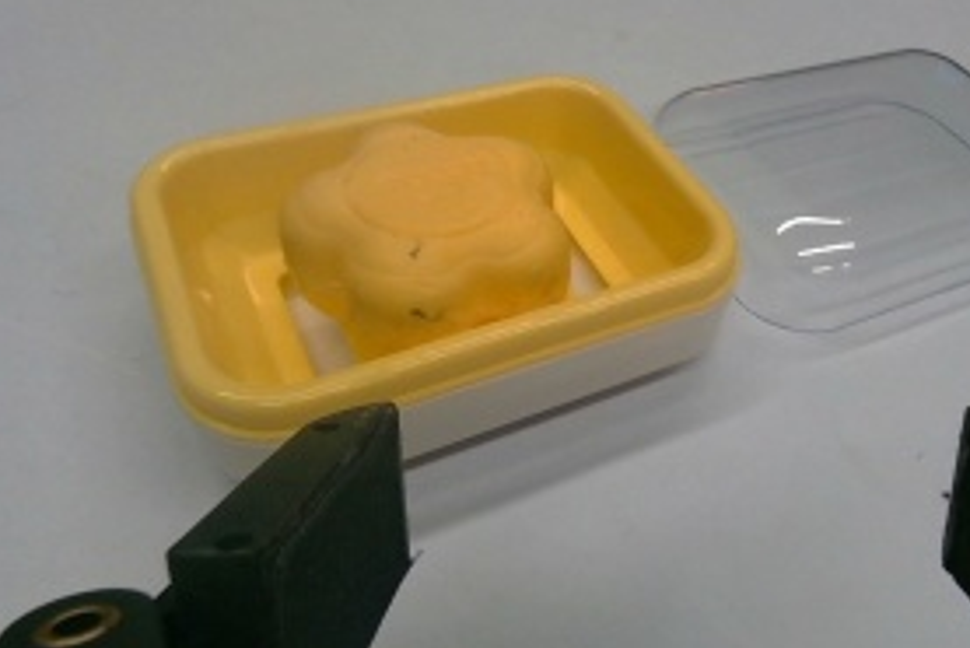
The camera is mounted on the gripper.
**Question:** How wide does the yellow plastic soap dish measure?
**Answer:** approx. 0.127 m

**Question:** Let me know the depth of the yellow flower-shaped soap.
**Answer:** approx. 0.159 m

**Question:** Give me the direct distance from the yellow plastic soap dish near 562,362 to the yellow flower-shaped soap near 425,232.
**Answer:** approx. 0.040 m

